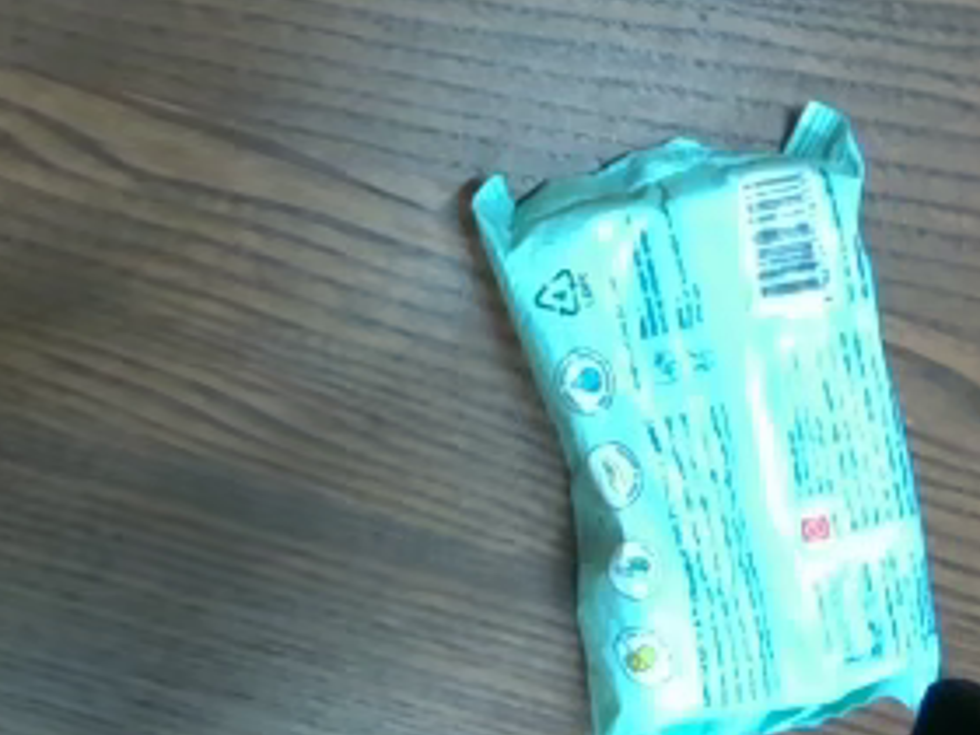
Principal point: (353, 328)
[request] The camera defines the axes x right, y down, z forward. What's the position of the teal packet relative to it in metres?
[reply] (0.066, -0.010, 0.224)
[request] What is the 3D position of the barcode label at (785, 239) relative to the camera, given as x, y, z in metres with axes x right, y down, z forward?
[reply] (0.086, -0.017, 0.224)
